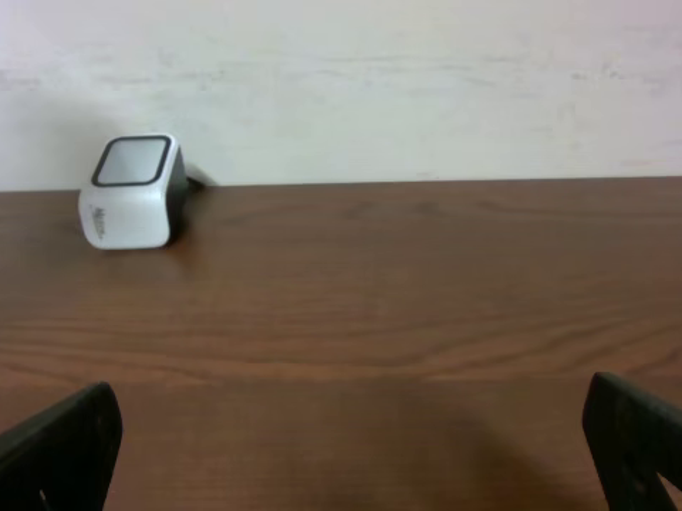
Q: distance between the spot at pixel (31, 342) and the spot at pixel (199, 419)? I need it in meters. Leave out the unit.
0.172

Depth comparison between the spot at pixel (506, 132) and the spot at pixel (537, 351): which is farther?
spot at pixel (506, 132)

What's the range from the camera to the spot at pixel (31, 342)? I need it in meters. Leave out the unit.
0.363

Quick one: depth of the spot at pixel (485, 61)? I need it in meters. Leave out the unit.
0.534

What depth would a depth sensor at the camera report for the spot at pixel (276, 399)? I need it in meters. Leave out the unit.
0.307

